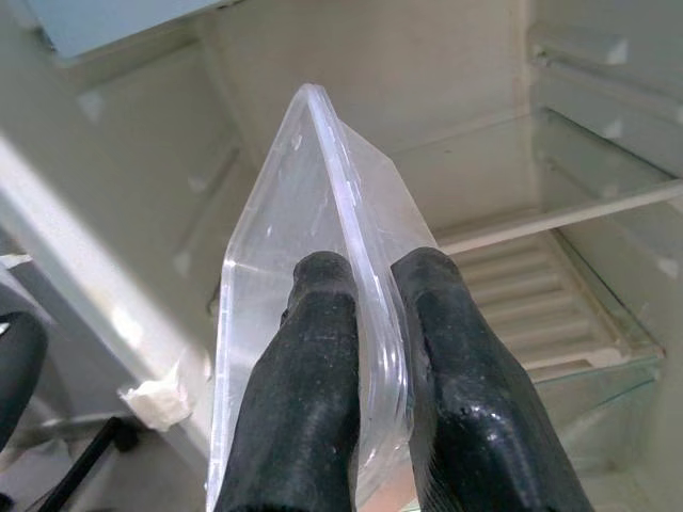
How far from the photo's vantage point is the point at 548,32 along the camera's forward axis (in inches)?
15.98

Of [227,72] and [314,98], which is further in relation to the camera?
[227,72]

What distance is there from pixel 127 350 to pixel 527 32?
46.8 centimetres

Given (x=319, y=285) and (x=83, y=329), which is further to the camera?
(x=83, y=329)

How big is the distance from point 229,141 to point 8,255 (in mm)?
318

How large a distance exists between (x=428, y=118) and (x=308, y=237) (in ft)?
1.27

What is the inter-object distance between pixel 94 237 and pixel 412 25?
1.218ft

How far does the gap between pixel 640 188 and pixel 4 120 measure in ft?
1.39

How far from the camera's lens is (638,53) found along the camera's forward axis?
0.29m

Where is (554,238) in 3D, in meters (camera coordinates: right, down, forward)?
(0.251, -0.015, 0.510)

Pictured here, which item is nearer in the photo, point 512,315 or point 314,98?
point 314,98

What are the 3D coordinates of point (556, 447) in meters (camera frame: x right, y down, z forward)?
(0.029, 0.027, 0.058)

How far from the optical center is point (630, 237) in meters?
0.36

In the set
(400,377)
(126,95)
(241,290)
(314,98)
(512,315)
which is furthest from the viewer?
(512,315)

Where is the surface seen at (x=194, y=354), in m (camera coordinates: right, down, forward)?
(-0.121, 0.085, 0.351)

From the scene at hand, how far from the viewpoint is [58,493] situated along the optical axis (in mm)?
894

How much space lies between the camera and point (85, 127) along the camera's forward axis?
0.966ft

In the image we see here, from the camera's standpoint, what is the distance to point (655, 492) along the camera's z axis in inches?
17.17

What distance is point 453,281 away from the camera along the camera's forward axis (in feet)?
0.26

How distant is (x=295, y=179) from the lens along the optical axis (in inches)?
6.56

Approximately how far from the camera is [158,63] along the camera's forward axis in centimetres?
39.2

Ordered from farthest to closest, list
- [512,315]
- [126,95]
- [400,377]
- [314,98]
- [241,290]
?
[512,315], [126,95], [241,290], [314,98], [400,377]

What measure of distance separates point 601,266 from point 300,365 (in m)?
0.44
